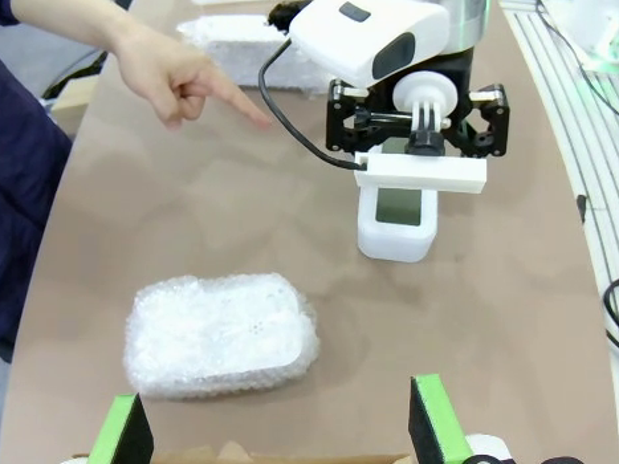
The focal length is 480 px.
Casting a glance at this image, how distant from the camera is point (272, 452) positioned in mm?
373

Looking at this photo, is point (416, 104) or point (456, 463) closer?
point (456, 463)

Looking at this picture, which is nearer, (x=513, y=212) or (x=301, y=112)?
(x=513, y=212)

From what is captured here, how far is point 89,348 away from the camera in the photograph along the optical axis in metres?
0.426

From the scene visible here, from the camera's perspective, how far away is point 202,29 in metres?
0.529

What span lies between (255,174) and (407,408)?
28.6 centimetres

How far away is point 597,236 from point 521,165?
0.208m

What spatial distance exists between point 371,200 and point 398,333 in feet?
0.398

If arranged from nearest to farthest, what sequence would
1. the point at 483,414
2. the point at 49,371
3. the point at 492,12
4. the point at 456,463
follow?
1. the point at 456,463
2. the point at 483,414
3. the point at 49,371
4. the point at 492,12

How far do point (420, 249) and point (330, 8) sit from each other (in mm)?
238

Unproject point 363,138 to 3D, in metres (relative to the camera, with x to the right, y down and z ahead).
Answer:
(0.044, -0.076, 0.385)

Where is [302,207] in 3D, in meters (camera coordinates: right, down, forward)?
(-0.007, -0.025, 0.491)

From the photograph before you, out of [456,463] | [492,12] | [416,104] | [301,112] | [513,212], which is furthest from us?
[492,12]

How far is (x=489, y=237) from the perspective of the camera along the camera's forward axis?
1.512 feet

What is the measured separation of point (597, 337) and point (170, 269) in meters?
0.427

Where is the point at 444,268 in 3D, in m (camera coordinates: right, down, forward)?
(0.130, 0.034, 0.448)

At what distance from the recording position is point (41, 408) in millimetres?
396

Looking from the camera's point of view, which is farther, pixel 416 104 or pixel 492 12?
pixel 492 12

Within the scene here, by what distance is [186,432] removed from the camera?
15.09 inches

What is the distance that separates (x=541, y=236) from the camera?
459 millimetres

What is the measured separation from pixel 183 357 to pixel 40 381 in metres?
0.189

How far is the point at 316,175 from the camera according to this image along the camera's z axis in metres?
0.509

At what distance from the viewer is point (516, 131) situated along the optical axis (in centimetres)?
52.7
